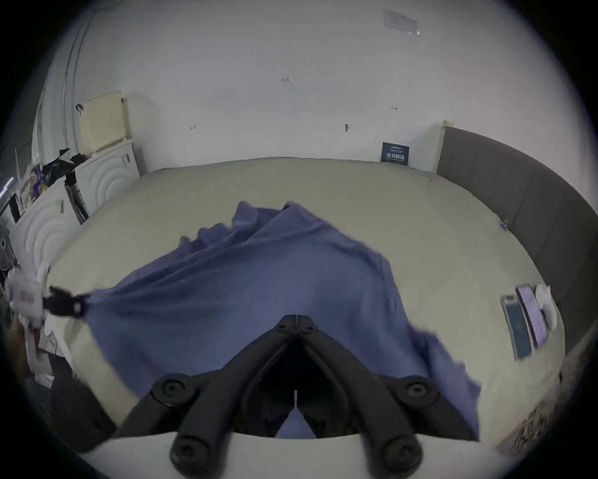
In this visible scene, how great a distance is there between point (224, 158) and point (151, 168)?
0.770 meters

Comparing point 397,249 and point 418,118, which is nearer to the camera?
point 397,249

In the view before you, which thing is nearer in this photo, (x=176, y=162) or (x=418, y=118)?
(x=418, y=118)

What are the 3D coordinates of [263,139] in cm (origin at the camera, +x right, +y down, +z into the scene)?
(-20.9, -58.7, 91.6)

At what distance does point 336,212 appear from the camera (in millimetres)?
421

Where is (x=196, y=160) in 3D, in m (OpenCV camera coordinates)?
(-0.712, -0.551, 1.020)

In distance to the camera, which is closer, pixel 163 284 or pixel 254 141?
pixel 163 284

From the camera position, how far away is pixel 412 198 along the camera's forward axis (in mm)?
487

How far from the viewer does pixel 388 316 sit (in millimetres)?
188

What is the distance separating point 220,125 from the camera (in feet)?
2.870

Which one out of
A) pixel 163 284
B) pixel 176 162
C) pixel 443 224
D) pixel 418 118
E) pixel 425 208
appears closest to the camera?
pixel 163 284

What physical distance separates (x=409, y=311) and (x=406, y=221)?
0.820 feet

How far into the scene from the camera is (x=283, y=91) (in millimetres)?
740

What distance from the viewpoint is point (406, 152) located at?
2.773ft

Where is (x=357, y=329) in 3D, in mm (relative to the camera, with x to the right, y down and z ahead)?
(67, 103, 181)

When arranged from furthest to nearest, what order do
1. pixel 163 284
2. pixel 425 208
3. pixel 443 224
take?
1. pixel 425 208
2. pixel 443 224
3. pixel 163 284

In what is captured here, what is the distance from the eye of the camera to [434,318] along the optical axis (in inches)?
7.65

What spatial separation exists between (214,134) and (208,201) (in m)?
0.726

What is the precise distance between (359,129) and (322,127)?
0.688 feet

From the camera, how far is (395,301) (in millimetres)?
206

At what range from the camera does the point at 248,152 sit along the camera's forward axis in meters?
0.969

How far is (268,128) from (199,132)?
1.569ft

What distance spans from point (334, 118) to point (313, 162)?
0.955 ft
